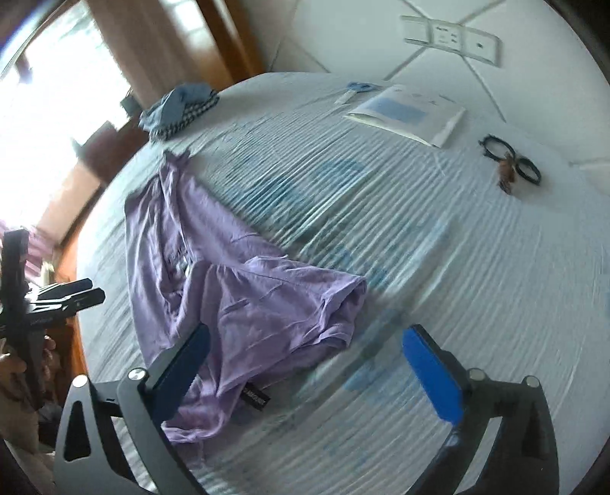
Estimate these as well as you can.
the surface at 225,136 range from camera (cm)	44
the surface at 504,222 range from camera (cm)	19
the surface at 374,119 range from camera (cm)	32
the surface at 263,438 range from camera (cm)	16
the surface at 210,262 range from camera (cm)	25
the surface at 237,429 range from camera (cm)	17
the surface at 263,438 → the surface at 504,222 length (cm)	34
